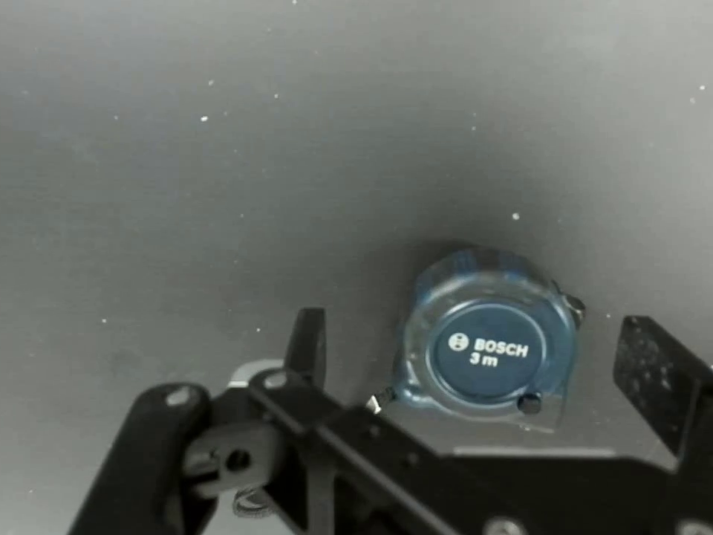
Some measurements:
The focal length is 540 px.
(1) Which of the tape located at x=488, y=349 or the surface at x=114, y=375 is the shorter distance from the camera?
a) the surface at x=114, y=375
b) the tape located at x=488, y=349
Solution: b)
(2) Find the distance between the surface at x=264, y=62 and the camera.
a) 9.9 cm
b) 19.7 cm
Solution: b)
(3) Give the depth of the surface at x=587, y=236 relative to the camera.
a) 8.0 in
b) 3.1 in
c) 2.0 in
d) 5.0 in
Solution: a)
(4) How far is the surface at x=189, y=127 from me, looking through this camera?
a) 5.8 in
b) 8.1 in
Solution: b)
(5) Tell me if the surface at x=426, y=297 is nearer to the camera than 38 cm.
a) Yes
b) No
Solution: a)
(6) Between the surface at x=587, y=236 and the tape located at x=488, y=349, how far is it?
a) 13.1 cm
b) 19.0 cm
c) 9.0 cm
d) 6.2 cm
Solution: d)
